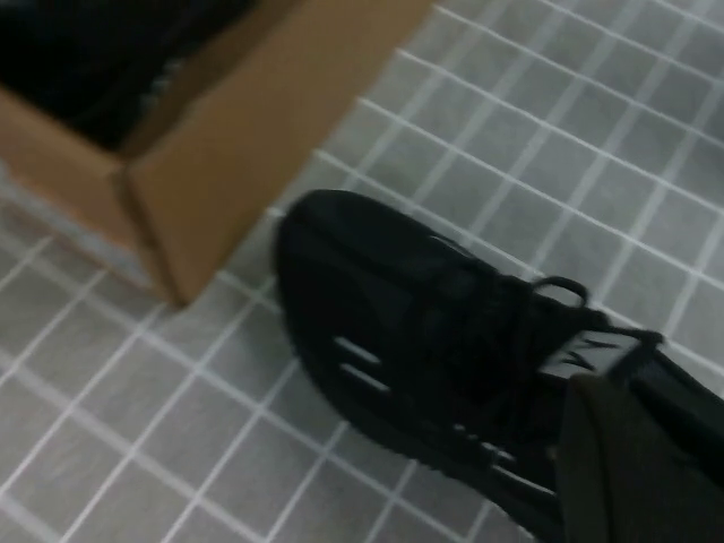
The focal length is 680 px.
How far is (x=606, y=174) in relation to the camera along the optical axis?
386 millimetres

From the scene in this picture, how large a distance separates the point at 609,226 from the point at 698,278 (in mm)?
51

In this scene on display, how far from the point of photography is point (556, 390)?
249 mm

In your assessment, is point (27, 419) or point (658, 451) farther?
point (27, 419)

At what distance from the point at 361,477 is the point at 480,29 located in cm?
29.1

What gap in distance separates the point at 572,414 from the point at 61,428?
0.285 m

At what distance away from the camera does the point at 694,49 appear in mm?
428

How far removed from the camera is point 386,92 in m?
0.414

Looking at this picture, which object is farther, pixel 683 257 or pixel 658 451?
pixel 683 257

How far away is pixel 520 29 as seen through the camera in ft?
1.439

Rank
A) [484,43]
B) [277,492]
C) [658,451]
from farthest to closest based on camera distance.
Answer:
[484,43]
[277,492]
[658,451]

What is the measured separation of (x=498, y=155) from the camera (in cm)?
39.2

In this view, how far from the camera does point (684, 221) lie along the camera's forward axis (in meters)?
0.371

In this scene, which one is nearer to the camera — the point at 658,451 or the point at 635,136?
the point at 658,451

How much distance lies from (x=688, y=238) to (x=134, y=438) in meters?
0.299

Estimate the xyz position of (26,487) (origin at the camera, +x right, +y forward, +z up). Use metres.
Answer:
(-0.150, 0.312, -0.094)

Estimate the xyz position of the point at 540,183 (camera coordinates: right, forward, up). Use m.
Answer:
(0.102, 0.383, 0.054)

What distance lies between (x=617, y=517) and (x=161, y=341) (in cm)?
29.9

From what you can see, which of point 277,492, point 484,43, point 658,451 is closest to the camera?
point 658,451

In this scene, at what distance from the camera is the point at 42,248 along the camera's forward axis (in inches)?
14.50

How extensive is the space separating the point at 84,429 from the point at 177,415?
43mm

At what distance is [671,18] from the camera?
44.3 centimetres

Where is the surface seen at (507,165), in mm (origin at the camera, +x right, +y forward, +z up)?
(85, 388, 65)
